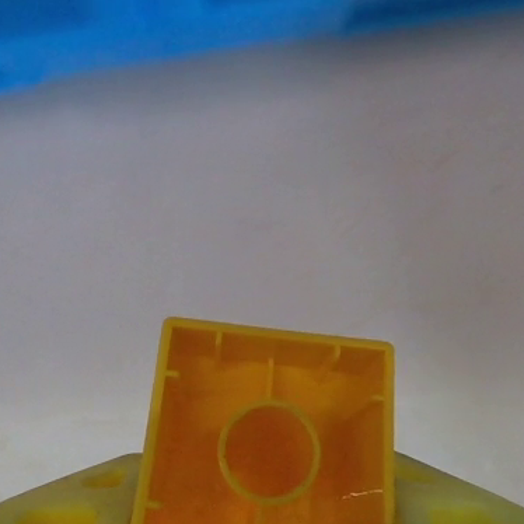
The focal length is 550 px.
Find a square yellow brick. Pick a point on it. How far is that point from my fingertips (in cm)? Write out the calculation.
Where the fingertips would meet: pixel (256, 482), depth: about 9.4 cm
Square yellow brick: pixel (265, 492), depth: about 7.6 cm
Ahead = object depth - fingertip depth = 7.6 - 9.4 = -1.8 cm
Right of the fingertips: about 0.1 cm
Down from the fingertips: about -0.5 cm
Straight-line distance = sqrt(ahead^2 + right^2 + down^2) = sqrt((-1.8)^2 + 0.1^2 + (-0.5)^2) = 1.9 cm
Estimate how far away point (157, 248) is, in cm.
18.3
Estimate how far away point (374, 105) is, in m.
0.17
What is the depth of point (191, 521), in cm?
7.3
